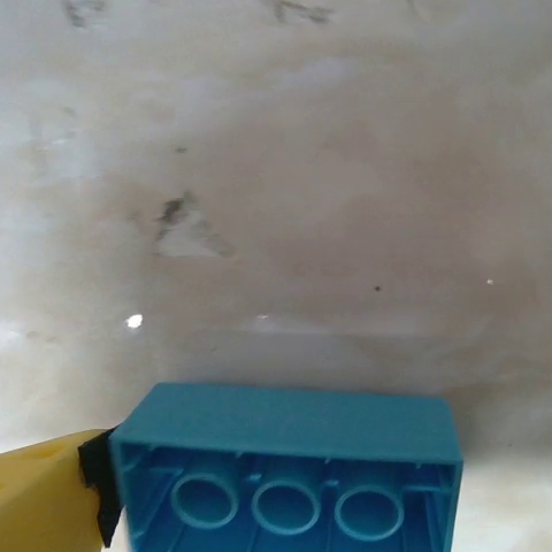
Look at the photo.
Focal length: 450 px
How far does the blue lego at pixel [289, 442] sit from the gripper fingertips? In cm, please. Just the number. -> 1.4
